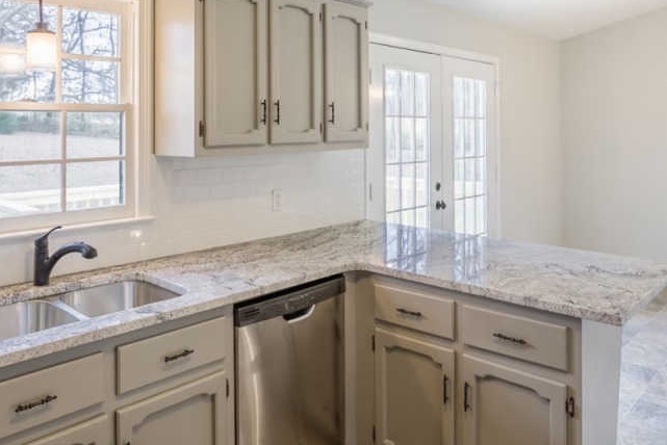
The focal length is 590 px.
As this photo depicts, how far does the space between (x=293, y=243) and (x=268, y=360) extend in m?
0.91

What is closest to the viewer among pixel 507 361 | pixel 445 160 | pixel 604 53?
pixel 507 361

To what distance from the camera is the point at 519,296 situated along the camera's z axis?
6.82ft

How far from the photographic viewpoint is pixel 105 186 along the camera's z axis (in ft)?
8.13

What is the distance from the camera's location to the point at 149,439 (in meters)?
1.83

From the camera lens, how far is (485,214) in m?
5.27

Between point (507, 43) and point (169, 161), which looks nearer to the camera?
point (169, 161)

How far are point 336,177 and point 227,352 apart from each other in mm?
1770

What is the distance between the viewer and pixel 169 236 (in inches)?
105

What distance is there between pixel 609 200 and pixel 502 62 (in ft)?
6.53

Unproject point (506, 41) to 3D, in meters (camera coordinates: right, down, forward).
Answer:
(1.51, -1.61, 5.39)

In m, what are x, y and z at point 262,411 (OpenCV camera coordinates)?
(-0.27, 0.71, 2.22)

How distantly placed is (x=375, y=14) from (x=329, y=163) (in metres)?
1.08

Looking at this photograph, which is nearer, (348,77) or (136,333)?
(136,333)

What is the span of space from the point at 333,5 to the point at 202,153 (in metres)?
1.09

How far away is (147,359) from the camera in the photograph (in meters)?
1.79

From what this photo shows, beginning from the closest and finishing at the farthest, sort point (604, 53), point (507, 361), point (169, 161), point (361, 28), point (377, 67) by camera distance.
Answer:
1. point (507, 361)
2. point (169, 161)
3. point (361, 28)
4. point (377, 67)
5. point (604, 53)

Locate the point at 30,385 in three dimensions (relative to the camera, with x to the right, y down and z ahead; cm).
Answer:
(-81, 44, 151)

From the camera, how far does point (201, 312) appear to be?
6.42 feet

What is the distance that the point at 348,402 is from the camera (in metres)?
2.65

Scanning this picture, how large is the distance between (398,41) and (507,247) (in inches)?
72.4

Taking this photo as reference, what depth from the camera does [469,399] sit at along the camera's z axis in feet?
7.44

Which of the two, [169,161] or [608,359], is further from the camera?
[169,161]
